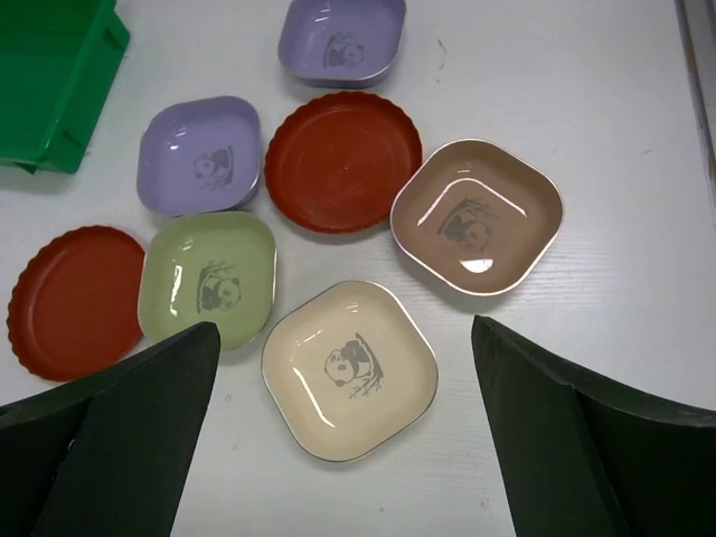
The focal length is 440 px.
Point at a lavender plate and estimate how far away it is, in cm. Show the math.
Location: (199, 150)
Endpoints: (138, 162), (261, 149)
Span in pixels = sqrt((261 - 138)^2 + (162 - 149)^2) = 124 px
Actual span ≈ 14.0 cm
Depth = focal length * actual span / span in pixels = 440 * 14.0 / 124 = 49.7 cm
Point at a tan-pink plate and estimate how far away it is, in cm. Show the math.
Location: (476, 215)
Endpoints: (416, 173), (538, 259)
Span in pixels = sqrt((538 - 416)^2 + (259 - 173)^2) = 149 px
Actual span ≈ 14.3 cm
Depth = focal length * actual span / span in pixels = 440 * 14.3 / 149 = 42.2 cm
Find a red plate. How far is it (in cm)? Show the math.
Location: (344, 153)
Endpoints: (300, 224), (379, 98)
Span in pixels = sqrt((379 - 300)^2 + (224 - 98)^2) = 149 px
Actual span ≈ 16.9 cm
Depth = focal length * actual span / span in pixels = 440 * 16.9 / 149 = 49.9 cm
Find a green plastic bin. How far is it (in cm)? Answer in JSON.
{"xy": [63, 47], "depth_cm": 60.5}
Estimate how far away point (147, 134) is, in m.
0.509
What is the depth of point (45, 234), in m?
0.526
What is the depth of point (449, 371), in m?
0.414
